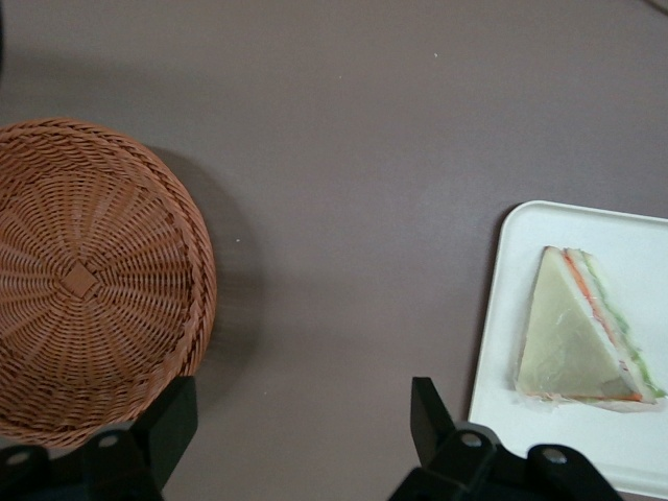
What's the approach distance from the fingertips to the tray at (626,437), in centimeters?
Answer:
About 20.4 centimeters
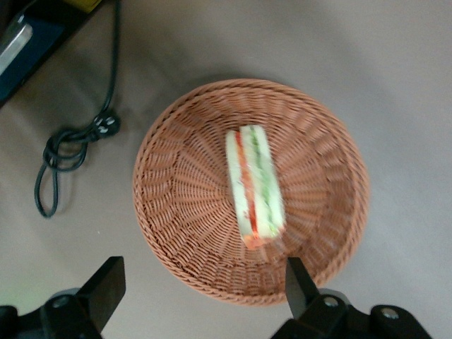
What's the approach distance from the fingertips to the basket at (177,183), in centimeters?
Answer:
About 23.8 centimeters
